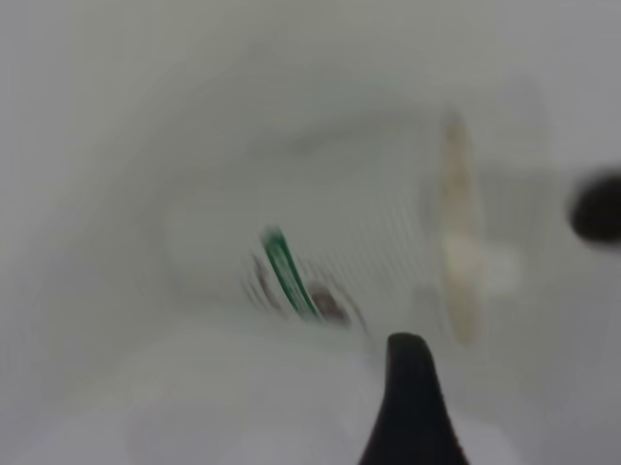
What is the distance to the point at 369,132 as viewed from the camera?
293 millimetres

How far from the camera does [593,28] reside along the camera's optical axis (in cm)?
26.3

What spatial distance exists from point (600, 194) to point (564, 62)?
0.06 metres

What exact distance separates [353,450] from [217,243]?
12.9 centimetres

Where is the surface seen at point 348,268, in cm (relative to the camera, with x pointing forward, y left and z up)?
(29.9, -1.6, -1.5)

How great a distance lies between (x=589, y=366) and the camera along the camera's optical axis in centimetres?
26.9

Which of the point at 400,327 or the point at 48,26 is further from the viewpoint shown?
the point at 48,26

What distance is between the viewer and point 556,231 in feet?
0.89

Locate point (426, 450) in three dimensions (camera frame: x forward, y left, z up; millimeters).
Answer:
(83, -15, -29)

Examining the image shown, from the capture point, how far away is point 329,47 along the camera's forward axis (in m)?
0.30

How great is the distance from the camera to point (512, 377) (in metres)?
0.28

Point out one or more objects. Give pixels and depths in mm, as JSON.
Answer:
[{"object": "cup", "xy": [348, 252], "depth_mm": 299}, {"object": "stain", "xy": [597, 207], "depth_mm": 265}]

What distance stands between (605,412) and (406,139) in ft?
0.50

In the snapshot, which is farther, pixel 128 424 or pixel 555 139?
pixel 128 424

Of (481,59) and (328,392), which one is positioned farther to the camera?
(328,392)

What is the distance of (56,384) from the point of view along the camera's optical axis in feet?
1.16

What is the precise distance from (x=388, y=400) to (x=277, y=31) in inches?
9.75

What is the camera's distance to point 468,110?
0.28 metres
